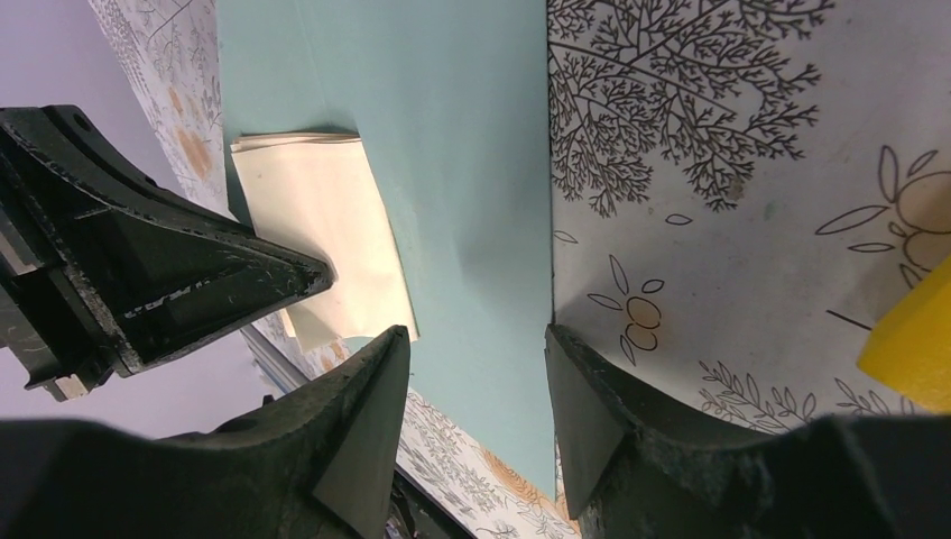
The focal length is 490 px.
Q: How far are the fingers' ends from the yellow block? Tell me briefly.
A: approx 10 cm
